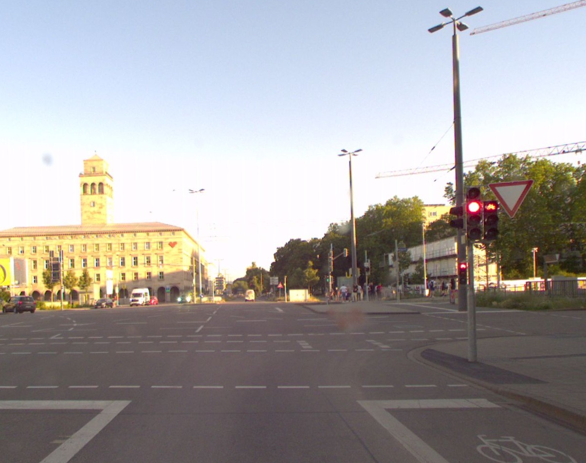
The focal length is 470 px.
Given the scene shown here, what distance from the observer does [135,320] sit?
24161 millimetres

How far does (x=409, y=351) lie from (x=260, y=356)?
383cm

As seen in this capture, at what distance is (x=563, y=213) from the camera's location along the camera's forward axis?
77001mm

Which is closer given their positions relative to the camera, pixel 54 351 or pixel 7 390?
pixel 7 390

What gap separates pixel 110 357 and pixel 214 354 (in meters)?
2.52

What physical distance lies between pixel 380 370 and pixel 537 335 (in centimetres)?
835

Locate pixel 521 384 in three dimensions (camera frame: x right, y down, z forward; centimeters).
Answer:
(350, 239, 761)

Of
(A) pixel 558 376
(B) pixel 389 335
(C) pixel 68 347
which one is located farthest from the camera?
(B) pixel 389 335

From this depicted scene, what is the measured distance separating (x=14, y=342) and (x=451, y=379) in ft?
44.0

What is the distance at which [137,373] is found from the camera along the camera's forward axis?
850 cm

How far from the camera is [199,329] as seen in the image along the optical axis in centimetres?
1795

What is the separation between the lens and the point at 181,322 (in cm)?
2251

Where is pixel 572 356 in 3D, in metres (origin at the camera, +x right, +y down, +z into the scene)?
(5.87, 2.69, 10.67)

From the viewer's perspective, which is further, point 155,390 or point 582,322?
point 582,322

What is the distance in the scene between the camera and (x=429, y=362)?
1011cm

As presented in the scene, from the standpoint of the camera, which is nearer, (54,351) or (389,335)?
(54,351)

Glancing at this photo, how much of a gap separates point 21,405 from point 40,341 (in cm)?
998

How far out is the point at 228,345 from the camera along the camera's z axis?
1312 centimetres

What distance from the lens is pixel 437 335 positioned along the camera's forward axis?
15533mm

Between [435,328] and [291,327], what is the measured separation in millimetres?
5245

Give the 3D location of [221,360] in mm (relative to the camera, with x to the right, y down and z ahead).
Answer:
(-1659, 2892, 10345)

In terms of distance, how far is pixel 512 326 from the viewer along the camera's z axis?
701 inches

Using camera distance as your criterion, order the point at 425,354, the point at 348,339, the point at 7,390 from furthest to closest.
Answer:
the point at 348,339 > the point at 425,354 > the point at 7,390
